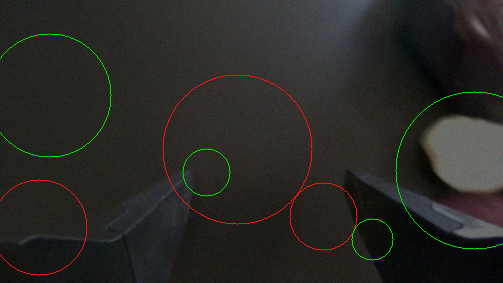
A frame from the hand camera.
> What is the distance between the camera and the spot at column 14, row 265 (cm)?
around 3.4 cm
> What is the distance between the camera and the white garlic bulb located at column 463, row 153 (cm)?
around 11.2 cm
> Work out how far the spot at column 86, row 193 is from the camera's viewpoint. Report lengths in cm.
around 12.0 cm
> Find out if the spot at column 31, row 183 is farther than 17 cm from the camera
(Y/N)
N
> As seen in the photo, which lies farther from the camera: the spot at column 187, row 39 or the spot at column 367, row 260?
the spot at column 187, row 39
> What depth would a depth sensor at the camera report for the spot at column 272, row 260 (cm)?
around 11.7 cm
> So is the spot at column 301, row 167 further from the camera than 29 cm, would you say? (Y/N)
N
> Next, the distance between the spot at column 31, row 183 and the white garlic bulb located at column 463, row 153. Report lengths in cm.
around 19.9 cm
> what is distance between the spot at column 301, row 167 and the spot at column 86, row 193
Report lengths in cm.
around 10.5 cm
